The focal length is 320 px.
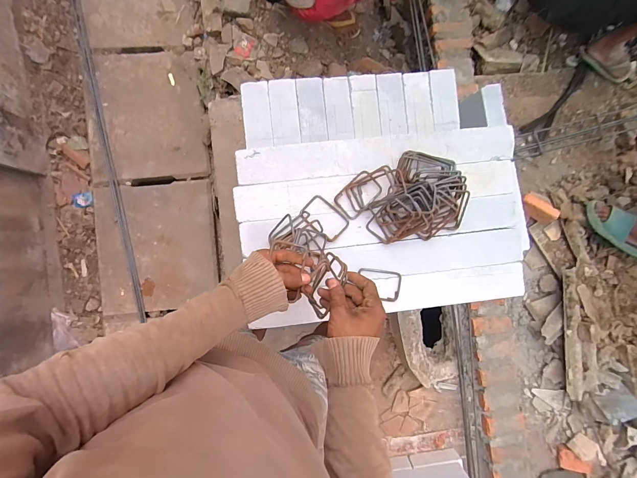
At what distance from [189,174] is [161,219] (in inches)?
9.33

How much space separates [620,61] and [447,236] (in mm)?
1310

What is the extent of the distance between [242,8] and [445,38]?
0.82 m

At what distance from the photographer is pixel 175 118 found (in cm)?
143.4

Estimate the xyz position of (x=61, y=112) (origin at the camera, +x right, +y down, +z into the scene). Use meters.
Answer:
(-1.130, -0.557, 1.398)

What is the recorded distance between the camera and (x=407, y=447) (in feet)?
4.29

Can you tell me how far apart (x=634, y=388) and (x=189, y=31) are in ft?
7.73

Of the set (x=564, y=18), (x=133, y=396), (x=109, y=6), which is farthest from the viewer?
(x=109, y=6)

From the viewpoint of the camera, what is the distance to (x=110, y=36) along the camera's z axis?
4.515 ft

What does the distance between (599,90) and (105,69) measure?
2099mm

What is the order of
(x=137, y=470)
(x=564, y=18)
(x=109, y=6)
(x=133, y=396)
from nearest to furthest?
1. (x=137, y=470)
2. (x=133, y=396)
3. (x=564, y=18)
4. (x=109, y=6)

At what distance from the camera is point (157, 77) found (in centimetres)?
142.2

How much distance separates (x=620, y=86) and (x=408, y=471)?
1.81 meters

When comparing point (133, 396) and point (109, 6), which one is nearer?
point (133, 396)

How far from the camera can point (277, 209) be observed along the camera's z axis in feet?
2.13

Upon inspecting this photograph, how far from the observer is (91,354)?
1.128ft

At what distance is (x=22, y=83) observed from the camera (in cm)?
131.5

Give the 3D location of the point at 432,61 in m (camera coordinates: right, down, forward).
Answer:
(0.460, -0.719, 1.285)

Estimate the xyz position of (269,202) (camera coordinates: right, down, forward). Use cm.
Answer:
(-10.0, -7.5, 65.0)

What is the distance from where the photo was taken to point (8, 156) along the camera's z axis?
1219mm

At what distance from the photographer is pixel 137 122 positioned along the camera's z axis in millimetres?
1410

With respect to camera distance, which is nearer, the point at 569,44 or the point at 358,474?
the point at 358,474
